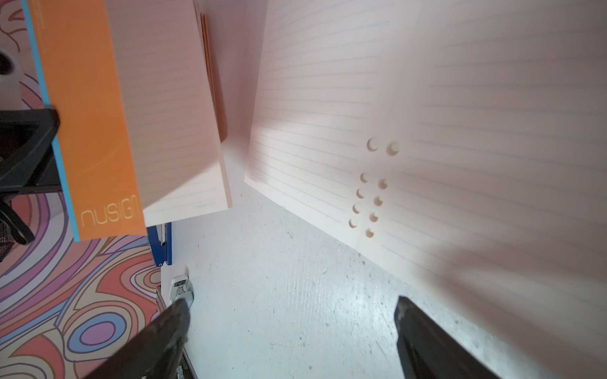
In the tool frame, what's the up/down move from the current aim to the notebook near (121, 69)?
[A] 9.3 centimeters up
[B] 9.3 centimeters down
Answer: A
How far ahead, along the approach direction, is the notebook near (121, 69) from the gripper fingers?
[A] 7.6 centimeters
[B] 4.5 centimeters
[C] 12.8 centimeters
[D] 21.6 centimeters
Answer: C
Please report the left/right offset of the notebook near (121, 69) from the gripper.
[A] 14.1 centimeters to the left
[B] 14.1 centimeters to the right
Answer: A
